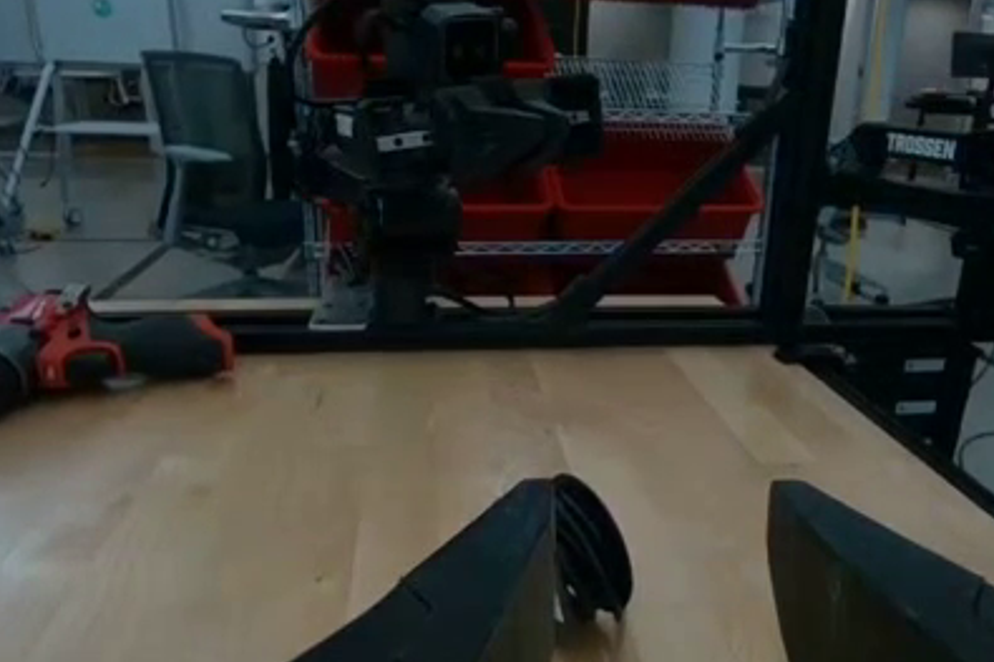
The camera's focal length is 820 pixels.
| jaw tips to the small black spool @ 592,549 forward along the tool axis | 222 millimeters |
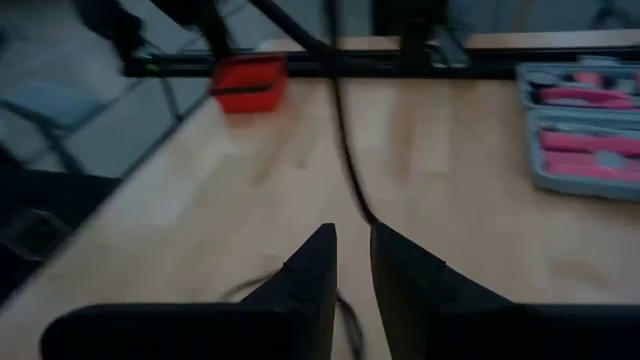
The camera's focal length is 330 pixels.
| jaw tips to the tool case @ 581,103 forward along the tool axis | 316 millimeters |
